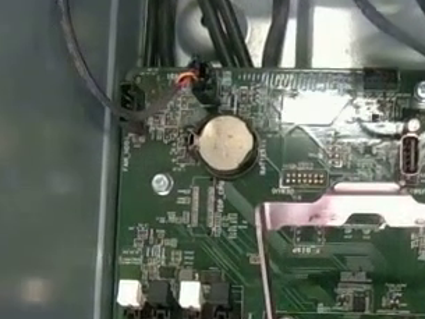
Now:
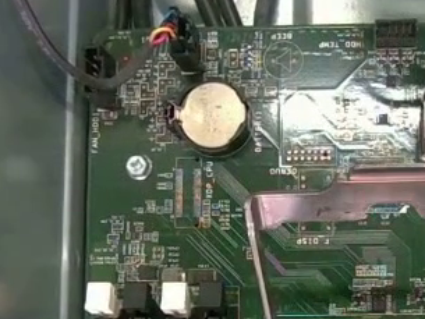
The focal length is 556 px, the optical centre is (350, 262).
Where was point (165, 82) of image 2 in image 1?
[186, 113]
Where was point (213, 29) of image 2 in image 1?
[228, 69]
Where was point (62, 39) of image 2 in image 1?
[102, 76]
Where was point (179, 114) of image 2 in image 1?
[197, 141]
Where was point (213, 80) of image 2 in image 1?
[227, 113]
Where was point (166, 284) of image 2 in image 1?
[183, 283]
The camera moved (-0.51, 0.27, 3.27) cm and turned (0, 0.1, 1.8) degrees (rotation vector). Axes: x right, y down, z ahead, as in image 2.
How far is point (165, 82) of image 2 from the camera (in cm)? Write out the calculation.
Match in image 1: (186, 113)
Lens distortion: small
Corrected for the turn = (186, 113) rotated by (0, -0.1, -1.8) degrees = (180, 118)
Parallax in y = 118 - 82 = 36 px
Pixels from centre = 118 - 262 = -144 px
Depth = (focal length * move down - pixels from centre * move ahead) / parallax = (556 * 0.27 - (-144) * 3.27) / 36 = (150.12 - (-470.88)) / 36 = 621 / 36 = 17.2 cm
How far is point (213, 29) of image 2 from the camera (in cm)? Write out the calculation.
Match in image 1: (228, 69)
Lens distortion: small
Corrected for the turn = (228, 69) rotated by (0, -0.1, -1.8) degrees = (221, 73)
Parallax in y = 73 - 29 = 44 px
Pixels from centre = 73 - 262 = -189 px
Depth = (focal length * move down - pixels from centre * move ahead) / parallax = (556 * 0.27 - (-189) * 3.27) / 44 = (150.12 - (-618.03)) / 44 = 768.15 / 44 = 17.5 cm
